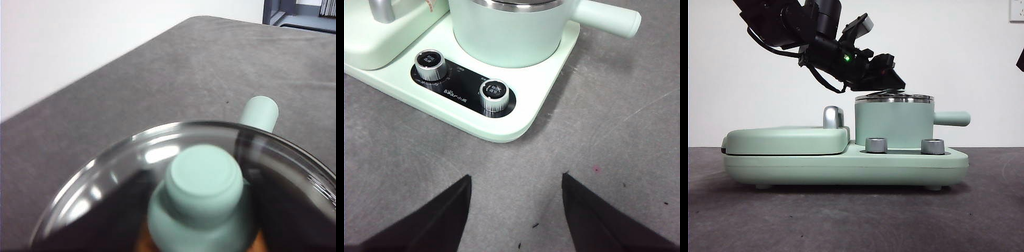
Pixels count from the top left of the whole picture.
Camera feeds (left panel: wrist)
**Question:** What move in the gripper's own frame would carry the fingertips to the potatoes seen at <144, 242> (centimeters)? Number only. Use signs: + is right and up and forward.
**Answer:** (-2.0, -0.6, -3.2)

